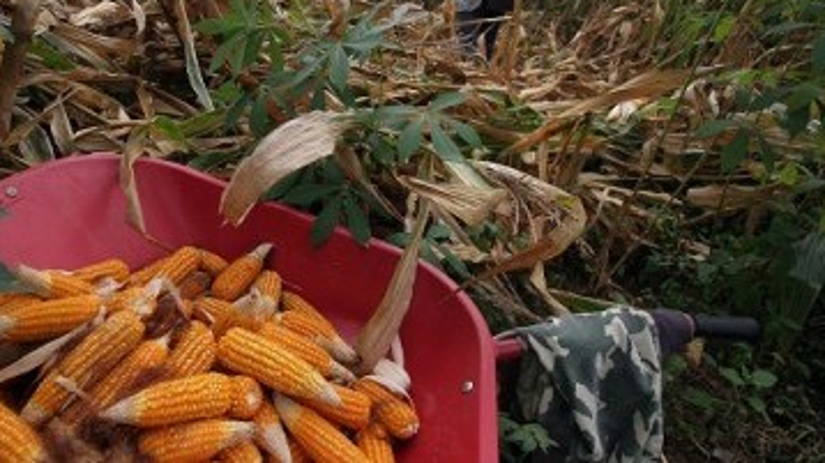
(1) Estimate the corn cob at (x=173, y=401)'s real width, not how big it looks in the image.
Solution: approximately 50 mm
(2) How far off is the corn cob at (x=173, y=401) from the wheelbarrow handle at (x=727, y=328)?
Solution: approximately 777 mm
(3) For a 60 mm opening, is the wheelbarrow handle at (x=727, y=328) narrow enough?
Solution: yes
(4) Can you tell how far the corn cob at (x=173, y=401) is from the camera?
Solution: approximately 992 mm
